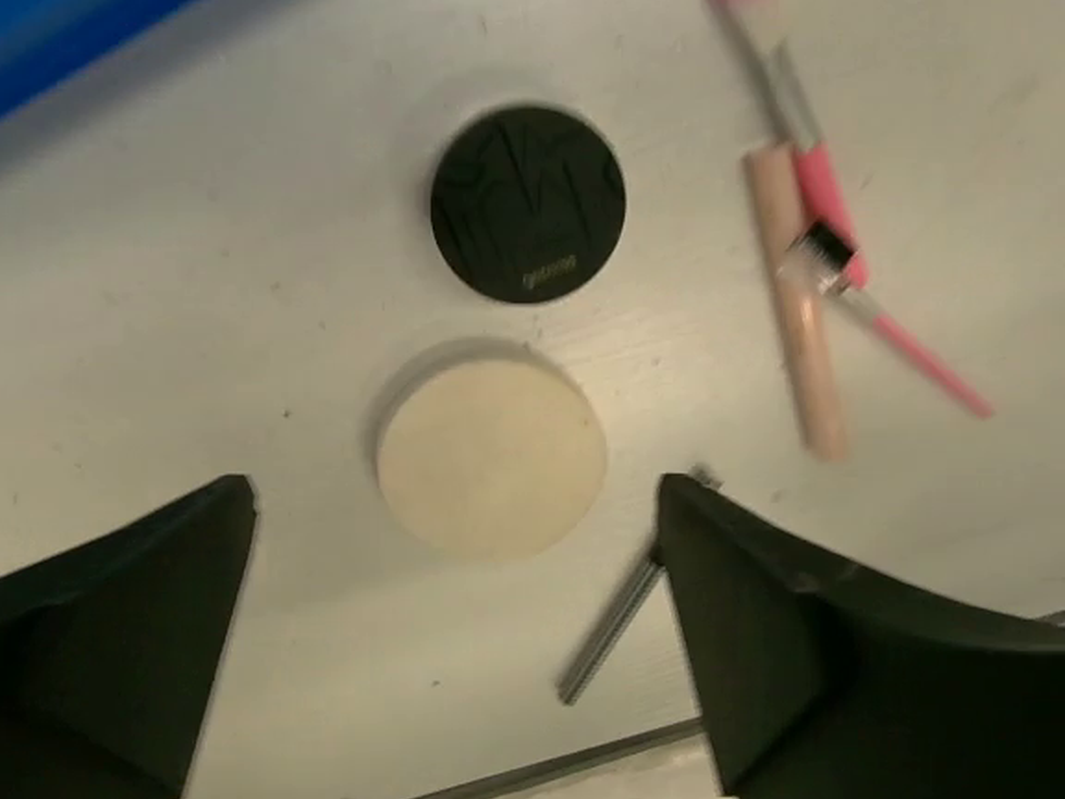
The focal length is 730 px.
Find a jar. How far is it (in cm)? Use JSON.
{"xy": [527, 202], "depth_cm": 22.2}
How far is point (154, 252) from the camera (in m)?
0.244
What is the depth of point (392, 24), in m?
0.224
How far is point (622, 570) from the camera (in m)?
0.316
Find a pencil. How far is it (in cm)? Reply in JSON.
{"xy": [622, 611], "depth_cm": 32.2}
